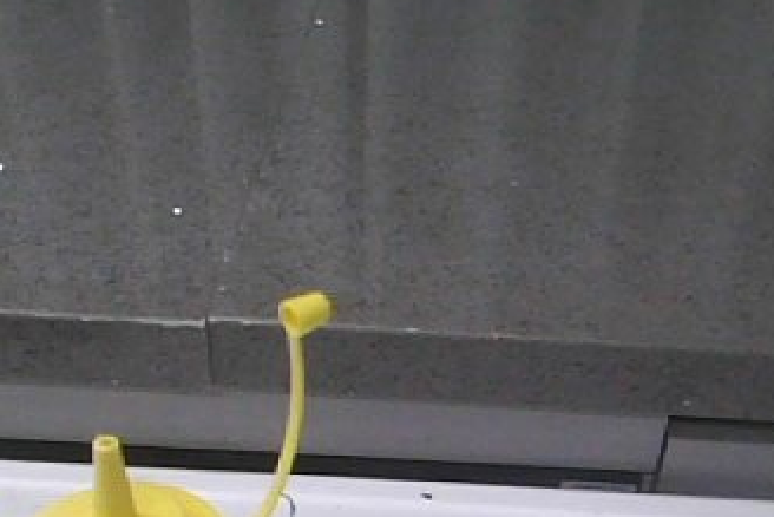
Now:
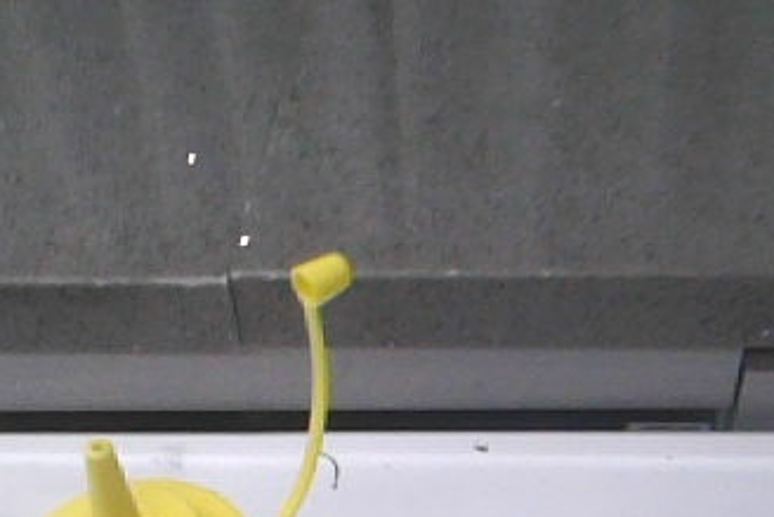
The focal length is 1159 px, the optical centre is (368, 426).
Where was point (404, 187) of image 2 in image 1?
[371, 250]
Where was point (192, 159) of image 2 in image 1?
[177, 212]
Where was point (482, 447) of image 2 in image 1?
[427, 495]
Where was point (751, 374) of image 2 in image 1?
[674, 440]
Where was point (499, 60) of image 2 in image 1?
[463, 141]
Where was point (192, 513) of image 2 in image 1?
[179, 510]
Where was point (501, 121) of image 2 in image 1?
[463, 197]
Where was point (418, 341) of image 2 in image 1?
[377, 390]
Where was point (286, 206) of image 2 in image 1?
[262, 260]
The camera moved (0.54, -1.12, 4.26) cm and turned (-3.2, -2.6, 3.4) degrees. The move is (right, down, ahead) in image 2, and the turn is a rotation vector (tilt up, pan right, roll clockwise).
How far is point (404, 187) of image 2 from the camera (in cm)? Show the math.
Same point in image 1: (371, 250)
Lens distortion: small
Corrected for the turn = (371, 250) rotated by (3.2, 2.6, -3.4) degrees = (411, 182)
Disparity in x = 411 - 404 = 7 px, too small to triangulate
Depth by eye ≈ 54.5 cm
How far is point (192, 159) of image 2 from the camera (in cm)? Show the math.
Same point in image 1: (177, 212)
Lens distortion: small
Corrected for the turn = (177, 212) rotated by (3.2, 2.6, -3.4) degrees = (214, 156)
Disparity in x = 214 - 192 = 22 px
Pixels from centre = 214 - 368 = -154 px
Depth = (focal length × move right - pixels from centre × move ahead) / disparity = (1159 × 0.54 - (-154) × 4.26) / 22 = (625.86 - (-656.04)) / 22 = 1281.9 / 22 = 58.3 cm
